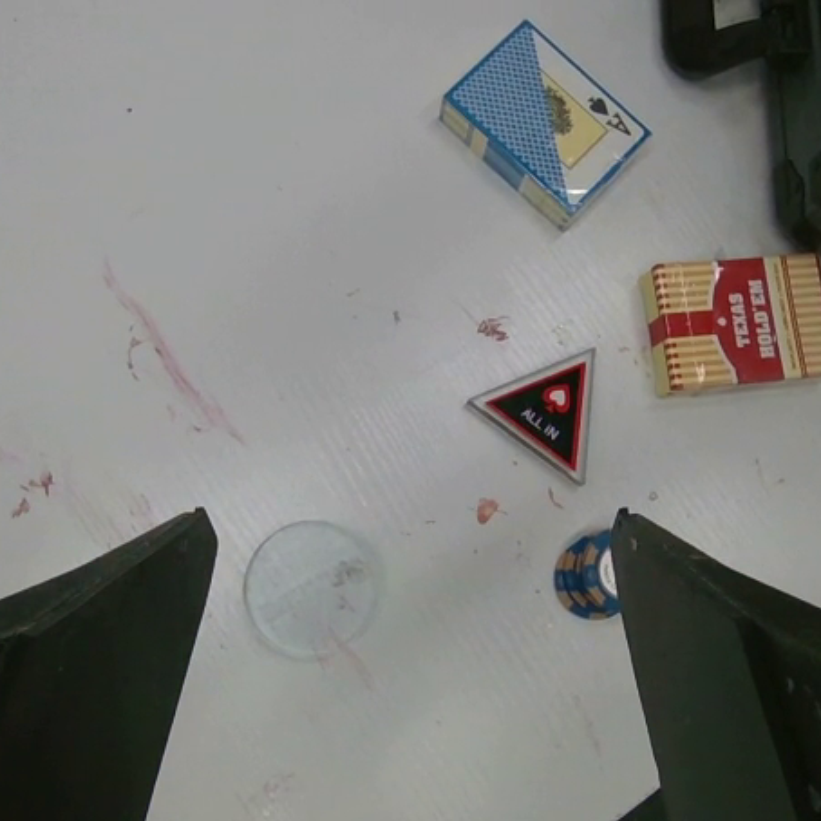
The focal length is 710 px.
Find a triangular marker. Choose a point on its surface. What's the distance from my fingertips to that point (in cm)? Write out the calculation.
Where the fingertips would meet: at (410, 532), depth ≈ 14.9 cm
Triangular marker: at (541, 407), depth ≈ 35.3 cm
Ahead = object depth − fingertip depth = 35.3 − 14.9 = 20.4 cm
Right of the fingertips ≈ 5.7 cm
Down from the fingertips ≈ -3.6 cm
Distance = √(ahead² + right² + down²) = √(20.4² + 5.7² + (-3.6)²) = 21.5 cm
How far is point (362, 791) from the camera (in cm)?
32.6
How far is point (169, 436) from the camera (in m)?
0.338
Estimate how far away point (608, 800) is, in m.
0.337
